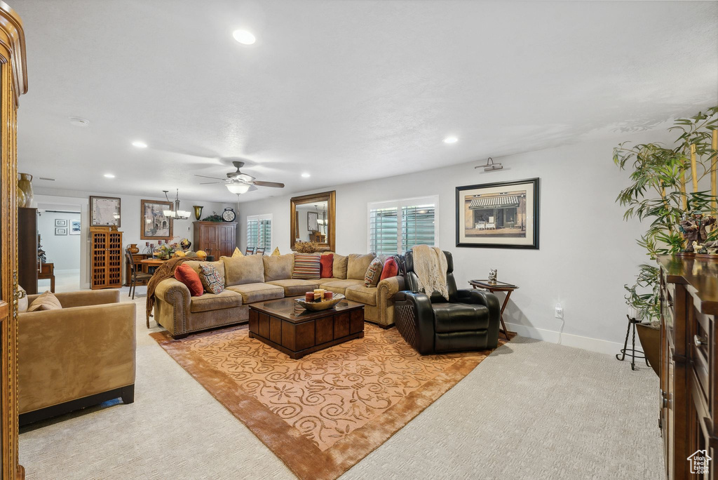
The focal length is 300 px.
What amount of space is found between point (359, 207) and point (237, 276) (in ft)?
8.54

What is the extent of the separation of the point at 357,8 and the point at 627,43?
1608mm

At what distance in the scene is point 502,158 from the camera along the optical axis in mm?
4195

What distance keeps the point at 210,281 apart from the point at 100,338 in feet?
6.86

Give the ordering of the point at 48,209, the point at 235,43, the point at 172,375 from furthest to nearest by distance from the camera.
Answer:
1. the point at 48,209
2. the point at 172,375
3. the point at 235,43

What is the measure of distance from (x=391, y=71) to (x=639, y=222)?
3.16 m

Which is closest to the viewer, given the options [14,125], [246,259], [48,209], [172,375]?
[14,125]

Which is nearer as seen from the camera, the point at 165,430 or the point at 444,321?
the point at 165,430

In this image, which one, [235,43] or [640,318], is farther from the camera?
[640,318]

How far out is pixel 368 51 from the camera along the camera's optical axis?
6.16 feet

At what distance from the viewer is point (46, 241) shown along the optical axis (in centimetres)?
1016

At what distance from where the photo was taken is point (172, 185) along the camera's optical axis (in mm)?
6562

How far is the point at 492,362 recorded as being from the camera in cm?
313

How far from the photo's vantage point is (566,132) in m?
3.24

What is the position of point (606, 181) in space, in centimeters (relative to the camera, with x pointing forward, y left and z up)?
(342, -279, 66)

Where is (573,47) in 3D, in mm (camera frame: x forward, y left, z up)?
(1830, -1288, 1158)

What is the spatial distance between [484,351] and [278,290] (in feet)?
10.2

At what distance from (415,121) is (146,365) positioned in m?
3.60

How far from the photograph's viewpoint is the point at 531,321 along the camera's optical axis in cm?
399

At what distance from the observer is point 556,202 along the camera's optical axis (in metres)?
3.76

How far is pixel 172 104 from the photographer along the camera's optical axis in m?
2.64

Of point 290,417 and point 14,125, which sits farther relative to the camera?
point 290,417

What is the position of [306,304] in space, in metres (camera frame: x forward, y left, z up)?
(3.41, 0.59, -0.73)
